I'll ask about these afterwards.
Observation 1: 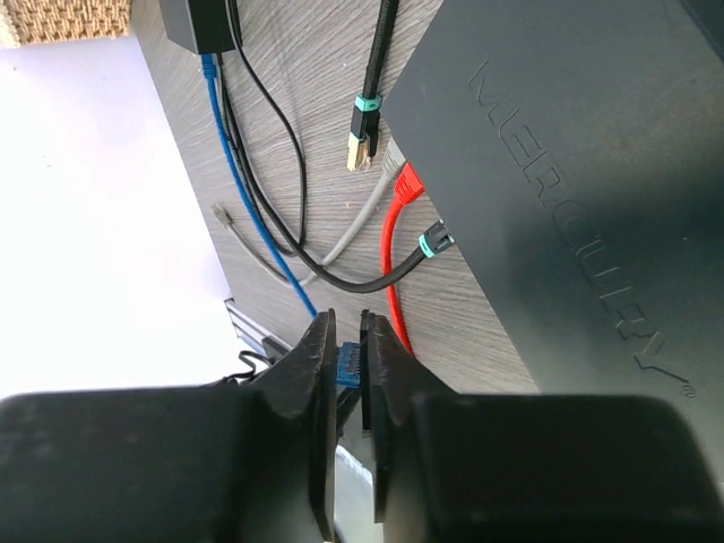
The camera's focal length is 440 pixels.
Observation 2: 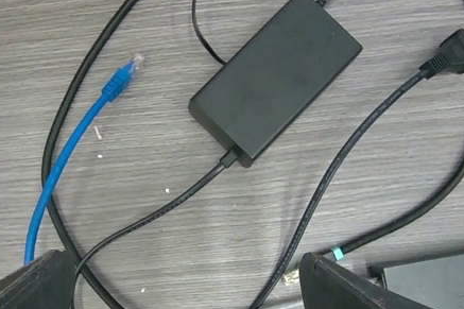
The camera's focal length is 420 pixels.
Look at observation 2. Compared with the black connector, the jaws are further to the left in the image.
